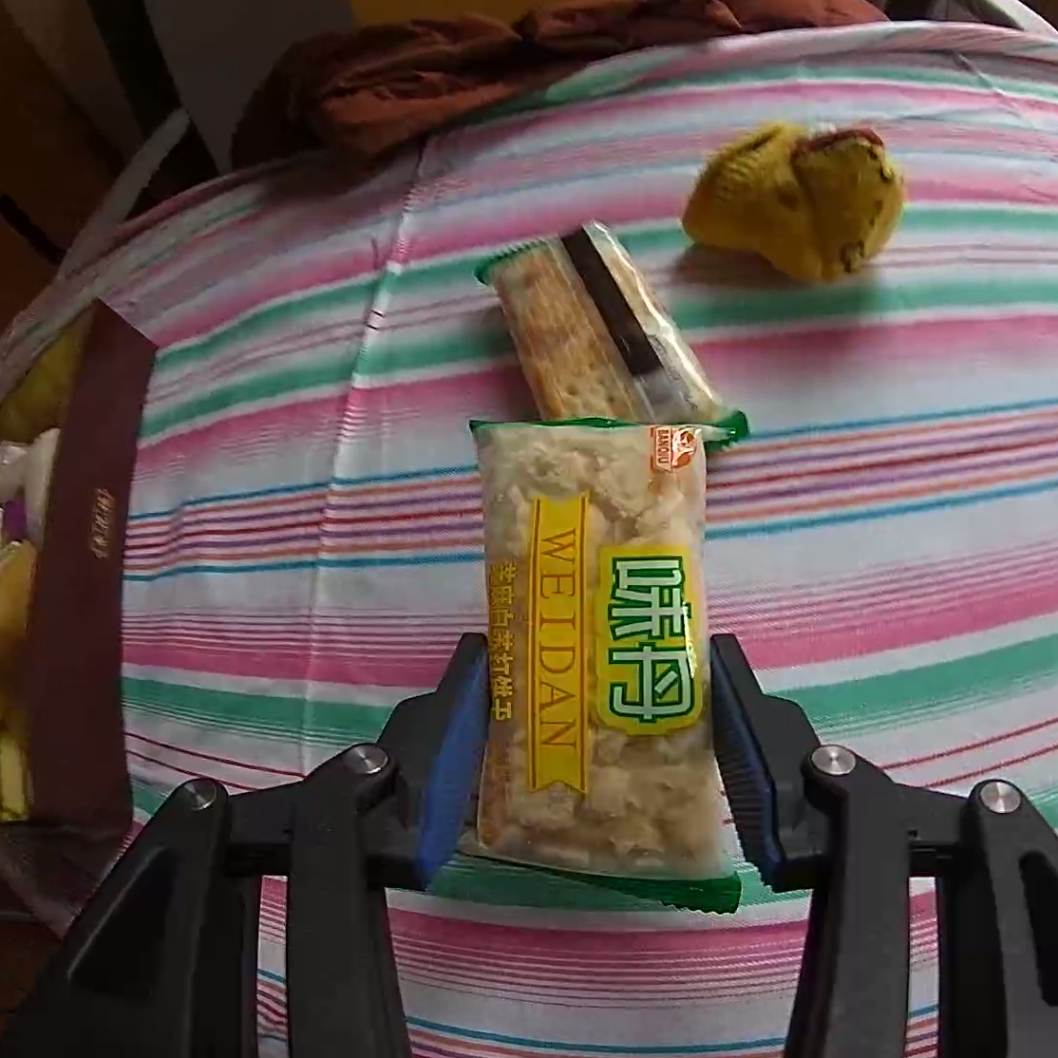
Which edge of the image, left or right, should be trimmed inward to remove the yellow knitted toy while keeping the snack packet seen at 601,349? Right
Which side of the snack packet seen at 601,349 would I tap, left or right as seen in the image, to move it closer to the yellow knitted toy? Left
